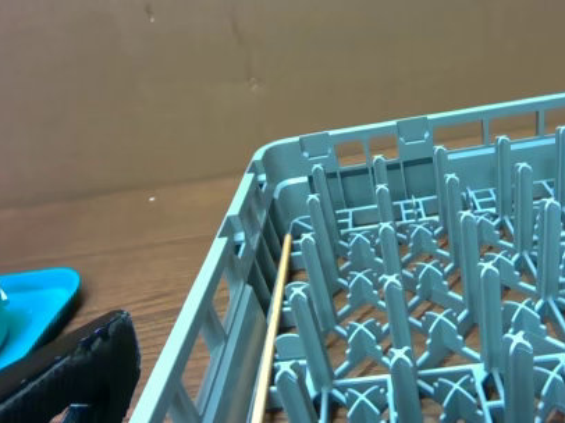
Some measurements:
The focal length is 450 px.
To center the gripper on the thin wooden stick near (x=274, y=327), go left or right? Left
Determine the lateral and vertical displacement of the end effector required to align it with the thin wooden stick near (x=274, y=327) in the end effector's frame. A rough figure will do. 6cm to the left, 16cm down
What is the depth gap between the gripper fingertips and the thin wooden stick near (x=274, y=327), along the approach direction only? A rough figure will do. Approximately 17cm
